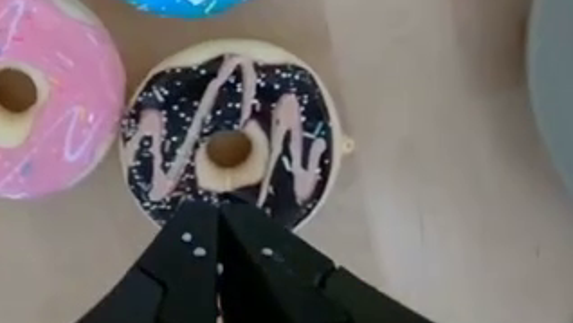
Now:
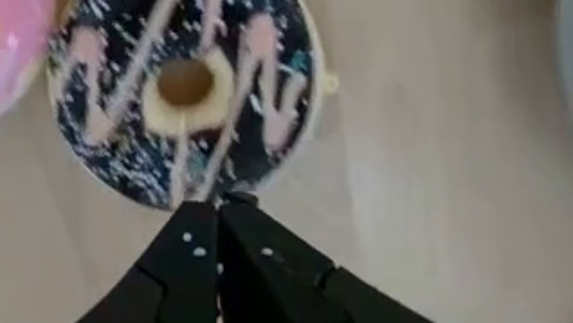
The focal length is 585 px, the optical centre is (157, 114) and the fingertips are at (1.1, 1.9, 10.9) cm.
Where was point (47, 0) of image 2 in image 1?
[120, 90]
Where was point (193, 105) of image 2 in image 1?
[236, 167]
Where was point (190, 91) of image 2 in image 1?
[233, 156]
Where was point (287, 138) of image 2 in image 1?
[314, 190]
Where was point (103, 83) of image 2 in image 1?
[164, 152]
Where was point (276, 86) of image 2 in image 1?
[303, 149]
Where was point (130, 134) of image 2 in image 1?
[187, 191]
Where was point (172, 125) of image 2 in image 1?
[219, 183]
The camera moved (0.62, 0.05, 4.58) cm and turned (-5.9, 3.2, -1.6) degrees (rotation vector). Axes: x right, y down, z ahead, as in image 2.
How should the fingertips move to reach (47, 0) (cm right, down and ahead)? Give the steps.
Match in image 1: (120, 90)
Lens distortion: small
Without the rotation = (120, 90) rotated by (5.9, -3.2, 1.6) degrees = (88, 27)
Shift in x = 88 - 47 = 41 px
Pixels from centre = 88 - 157 = -69 px
Depth = (focal length * move right - pixels from centre * move ahead) / shift = (585 * 0.62 - (-69) * 4.58) / 41 = (362.7 - (-316.02)) / 41 = 678.72 / 41 = 16.6 cm
Right of the camera = (x - centre x) * depth / focal length = (47 - 157) * 16.6 / 585 = -3.1 cm
Down from the camera = (y - centre y) * depth / focal length = (0 - 114) * 16.6 / 585 = -3.2 cm
From the fingertips = (right, down, depth) - fingertips = (-3.1, -3.2, 16.6) - (1.1, 1.9, 10.9) = (-4.2, -5.1, 5.7) cm
Between the fingers? no
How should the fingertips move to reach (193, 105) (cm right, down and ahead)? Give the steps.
Match in image 1: (236, 167)
Lens distortion: small
Without the rotation = (236, 167) rotated by (5.9, -3.2, 1.6) degrees = (202, 108)
Shift in x = 202 - 193 = 9 px, too small to triangulate
Depth by eye ≈ 17.8 cm
Right of the camera = (x - centre x) * depth / focal length = (193 - 157) * 17.8 / 585 = 1.1 cm
Down from the camera = (y - centre y) * depth / focal length = (105 - 114) * 17.8 / 585 = -0.3 cm
From the fingertips = (right, down, depth) - fingertips = (1.1, -0.3, 17.8) - (1.1, 1.9, 10.9) = (0.0, -2.2, 6.9) cm
Between the fingers? no
